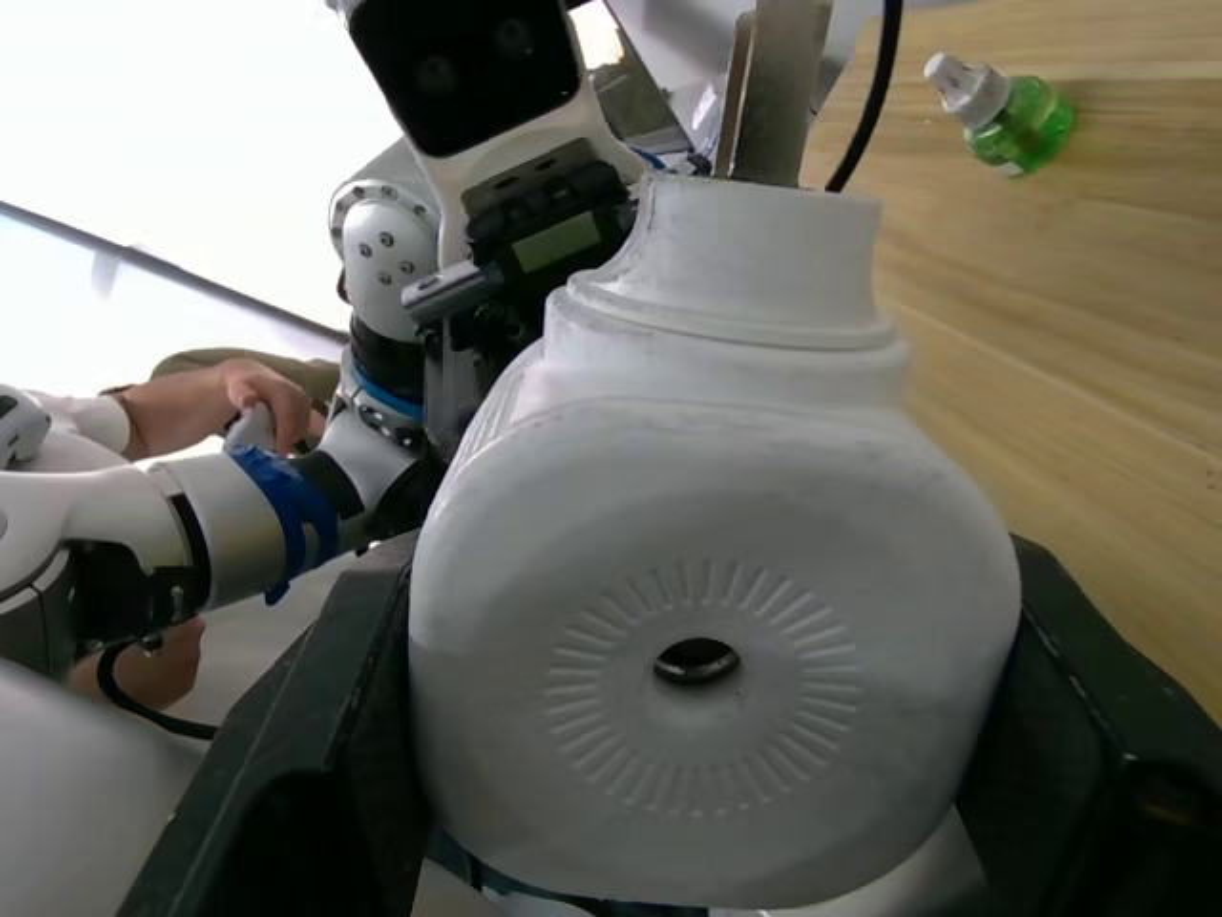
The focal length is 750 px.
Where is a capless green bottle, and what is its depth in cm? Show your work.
Location: (1016, 119)
Edge pixels: (936, 53), (1052, 155)
Apparent size = √((1052 − 936)² + (155 − 53)²) = 154 px
Real size ≈ 8.1 cm
Distance from the camera = focal length × real size / apparent size = 750 × 8.1 / 154 = 39.4 cm
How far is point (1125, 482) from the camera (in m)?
0.294
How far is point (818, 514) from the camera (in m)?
0.063
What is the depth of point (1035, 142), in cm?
38.0
